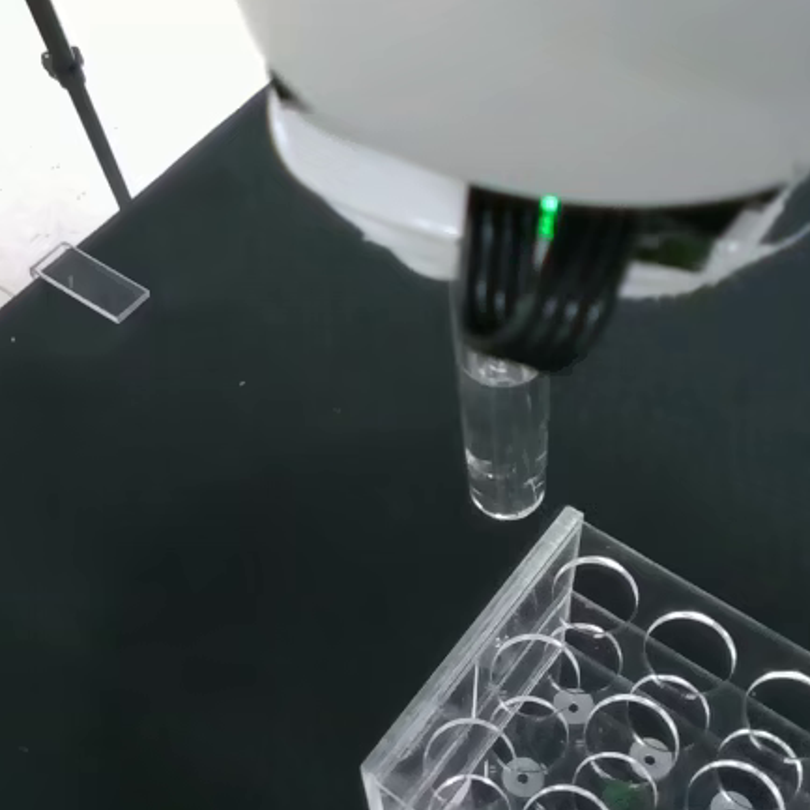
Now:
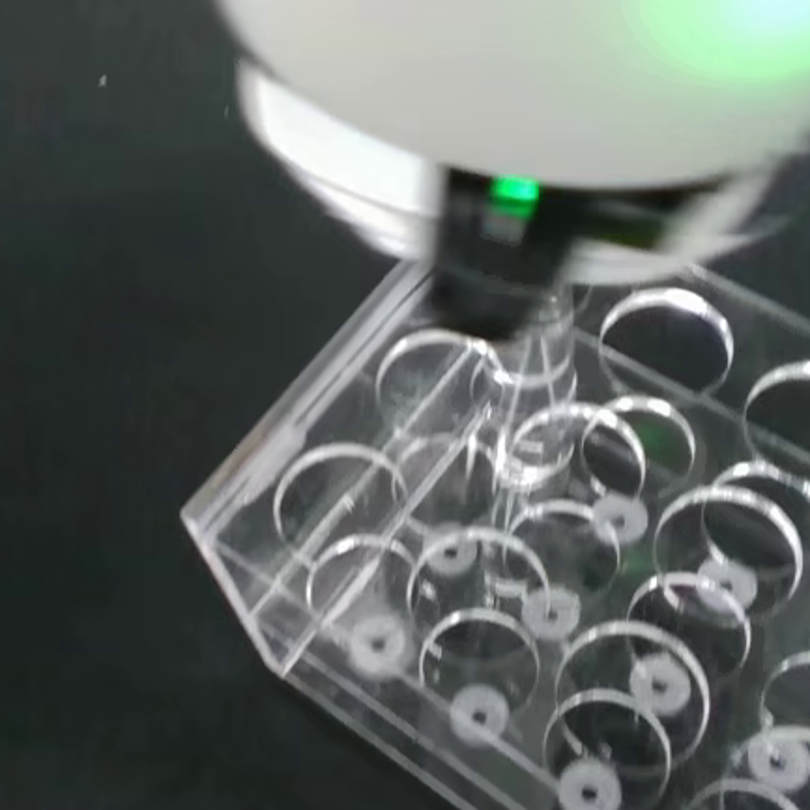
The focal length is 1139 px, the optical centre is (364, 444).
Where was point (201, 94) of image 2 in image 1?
[319, 395]
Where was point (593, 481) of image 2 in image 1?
[633, 733]
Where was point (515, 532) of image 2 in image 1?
[578, 772]
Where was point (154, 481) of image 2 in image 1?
[290, 712]
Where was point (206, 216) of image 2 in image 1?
[326, 495]
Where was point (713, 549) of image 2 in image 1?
[726, 785]
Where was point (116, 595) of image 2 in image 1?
[263, 806]
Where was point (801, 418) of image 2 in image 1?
[790, 682]
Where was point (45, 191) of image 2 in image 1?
[200, 470]
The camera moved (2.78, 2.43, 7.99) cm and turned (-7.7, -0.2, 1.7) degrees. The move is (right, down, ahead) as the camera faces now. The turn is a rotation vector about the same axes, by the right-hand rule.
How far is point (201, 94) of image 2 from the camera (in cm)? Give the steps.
In image 1: (319, 395)
Lens distortion: small
With the camera's turn undone = (319, 395) rotated by (7.7, 0.2, -1.7) degrees = (319, 241)
Parallax in y = 241 − 94 = 147 px
Pixels from centre = 241 − 444 = -203 px
Depth = (focal length × move down − pixels from centre × move ahead) / parallax = (1139 × 2.43 − (-203) × 7.99) / 147 = (2767.77 − (-1621.97)) / 147 = 4389.74 / 147 = 29.9 cm
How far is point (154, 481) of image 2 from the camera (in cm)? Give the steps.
In image 1: (290, 712)
Lens distortion: small
With the camera's turn undone = (290, 712) rotated by (7.7, 0.2, -1.7) degrees = (301, 556)
Parallax in x = 301 − 154 = 147 px
Pixels from centre = 301 − 364 = -63 px
Depth = (focal length × move right − pixels from centre × move ahead) / parallax = (1139 × 2.78 − (-63) × 7.99) / 147 = (3166.42 − (-503.37)) / 147 = 3669.79 / 147 = 25.0 cm
